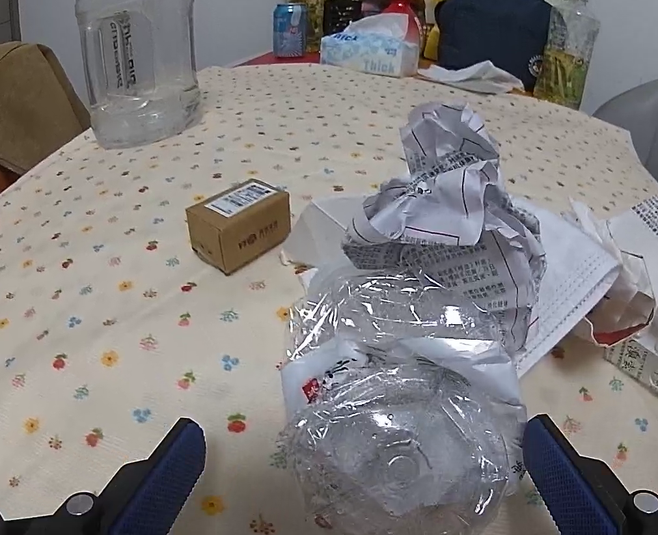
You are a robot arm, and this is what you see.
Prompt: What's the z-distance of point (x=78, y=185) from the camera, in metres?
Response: That's 0.284m.

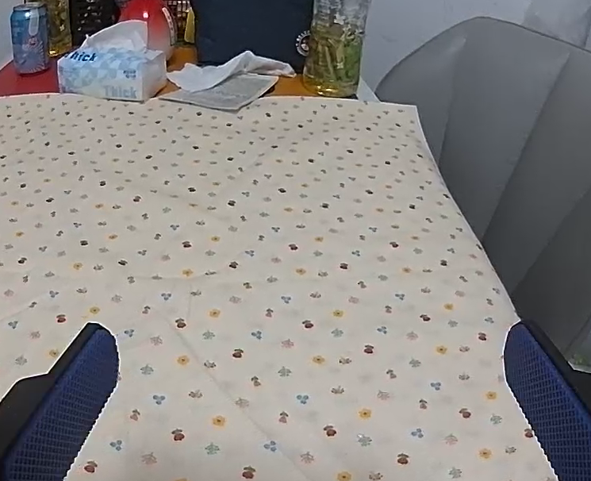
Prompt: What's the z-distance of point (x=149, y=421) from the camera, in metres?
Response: That's 0.265m.

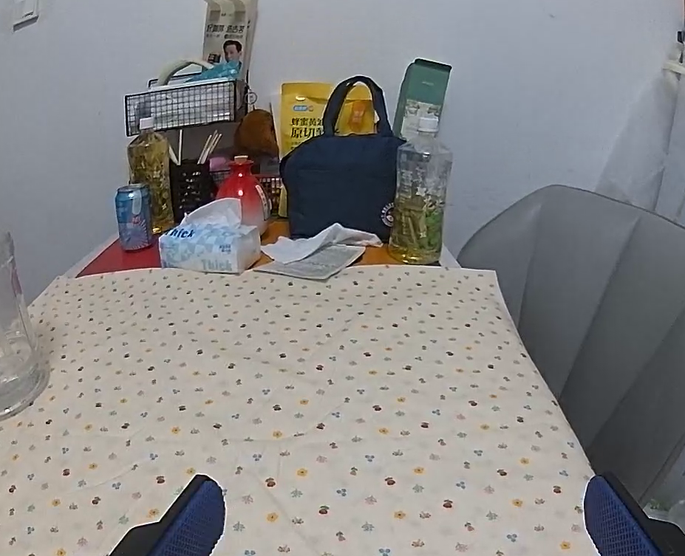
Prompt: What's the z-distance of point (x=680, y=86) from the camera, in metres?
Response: That's 0.913m.

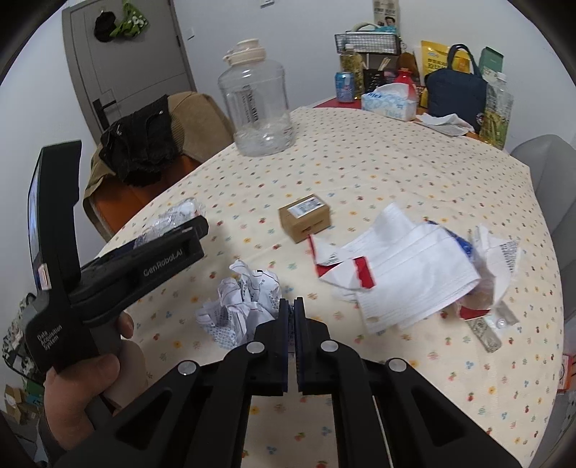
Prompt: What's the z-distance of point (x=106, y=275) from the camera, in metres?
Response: That's 0.075m.

